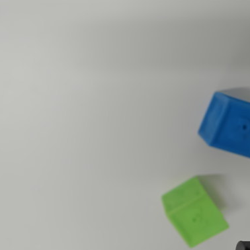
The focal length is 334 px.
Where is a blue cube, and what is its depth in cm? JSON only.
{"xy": [236, 124], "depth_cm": 36.3}
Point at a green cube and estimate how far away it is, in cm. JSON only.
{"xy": [194, 211], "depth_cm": 39.9}
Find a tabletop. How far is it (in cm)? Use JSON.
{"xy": [38, 119], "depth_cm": 42.1}
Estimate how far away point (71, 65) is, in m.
0.40
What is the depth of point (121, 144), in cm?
42.7
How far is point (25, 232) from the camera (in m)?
0.47
